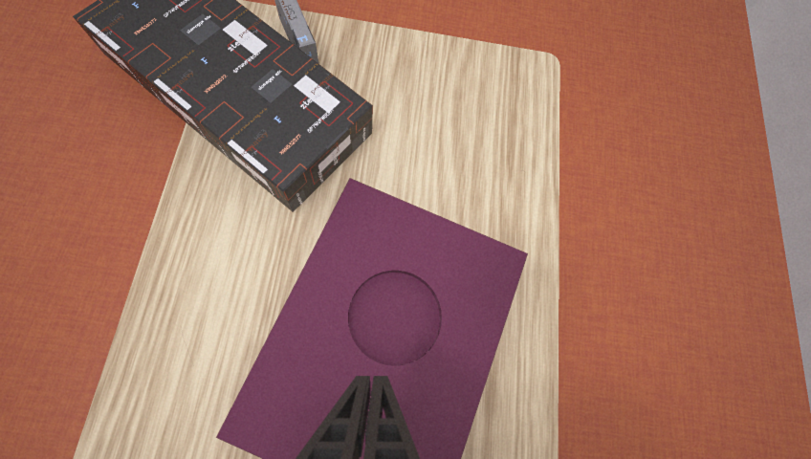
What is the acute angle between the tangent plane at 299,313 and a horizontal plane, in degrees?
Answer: 0
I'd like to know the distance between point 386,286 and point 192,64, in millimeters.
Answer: 159
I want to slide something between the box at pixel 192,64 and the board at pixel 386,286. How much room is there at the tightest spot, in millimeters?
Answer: 12
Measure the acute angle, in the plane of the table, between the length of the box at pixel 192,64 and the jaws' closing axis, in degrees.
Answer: 39
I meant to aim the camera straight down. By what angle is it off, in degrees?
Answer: 19
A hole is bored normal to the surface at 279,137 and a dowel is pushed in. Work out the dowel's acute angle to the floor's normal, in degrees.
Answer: 0
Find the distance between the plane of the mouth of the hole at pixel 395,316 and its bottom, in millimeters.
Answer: 6
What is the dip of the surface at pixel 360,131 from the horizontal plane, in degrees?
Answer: 90
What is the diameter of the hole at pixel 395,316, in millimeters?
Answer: 49
